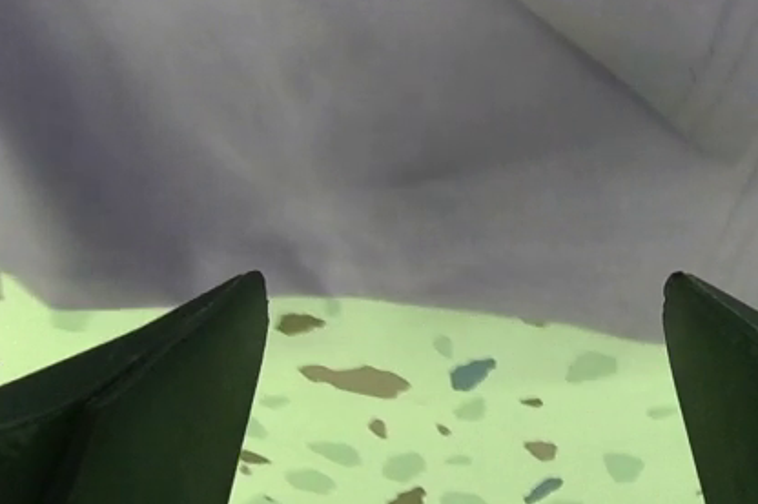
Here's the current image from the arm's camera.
- The lavender cloth at (174, 53), left or right of the fingertips, and how much? I need it in cm. A rough figure will do.
= 6 to the left
